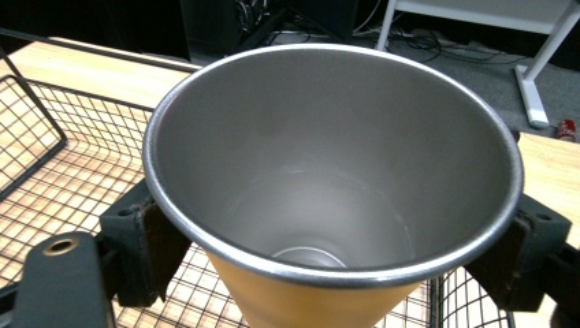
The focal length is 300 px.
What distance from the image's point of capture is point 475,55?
1.673 metres

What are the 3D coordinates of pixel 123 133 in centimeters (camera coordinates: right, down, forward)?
(-17.5, -3.4, 31.4)

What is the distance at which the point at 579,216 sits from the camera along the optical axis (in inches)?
9.98

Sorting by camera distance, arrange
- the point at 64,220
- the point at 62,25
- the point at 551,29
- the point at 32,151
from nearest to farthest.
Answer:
the point at 64,220 → the point at 32,151 → the point at 62,25 → the point at 551,29

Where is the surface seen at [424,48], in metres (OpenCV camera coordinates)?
(0.792, -0.679, 1.720)

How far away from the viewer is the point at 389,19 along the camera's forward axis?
4.963ft

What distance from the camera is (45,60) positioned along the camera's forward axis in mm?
405

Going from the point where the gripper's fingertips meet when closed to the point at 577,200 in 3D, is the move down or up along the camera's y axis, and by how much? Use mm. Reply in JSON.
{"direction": "down", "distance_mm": 23}

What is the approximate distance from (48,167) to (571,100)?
193.8cm

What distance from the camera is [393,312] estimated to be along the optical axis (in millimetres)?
199

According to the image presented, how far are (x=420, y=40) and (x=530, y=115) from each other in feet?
2.556

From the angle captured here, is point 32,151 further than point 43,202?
Yes

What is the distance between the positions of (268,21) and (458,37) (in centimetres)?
114.0

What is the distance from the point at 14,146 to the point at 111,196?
137 mm

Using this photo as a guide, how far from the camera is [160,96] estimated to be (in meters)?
0.358

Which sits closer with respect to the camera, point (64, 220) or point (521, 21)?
point (64, 220)

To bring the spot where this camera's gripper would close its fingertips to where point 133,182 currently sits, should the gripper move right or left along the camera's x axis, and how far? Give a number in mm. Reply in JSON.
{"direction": "left", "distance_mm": 151}

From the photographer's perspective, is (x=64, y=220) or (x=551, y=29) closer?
(x=64, y=220)

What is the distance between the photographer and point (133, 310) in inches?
7.89

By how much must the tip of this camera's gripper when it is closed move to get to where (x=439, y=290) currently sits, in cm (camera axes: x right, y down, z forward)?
(9.7, 8.0, 9.5)

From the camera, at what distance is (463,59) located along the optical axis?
1.645m

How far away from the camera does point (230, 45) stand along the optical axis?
4.483 feet

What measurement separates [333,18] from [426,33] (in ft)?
2.333

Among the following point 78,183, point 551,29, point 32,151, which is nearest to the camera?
point 78,183

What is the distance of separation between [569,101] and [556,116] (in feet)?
0.546

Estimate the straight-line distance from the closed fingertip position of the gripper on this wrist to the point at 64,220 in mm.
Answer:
238

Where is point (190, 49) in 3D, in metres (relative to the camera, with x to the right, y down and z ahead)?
(-0.454, -0.535, 1.372)
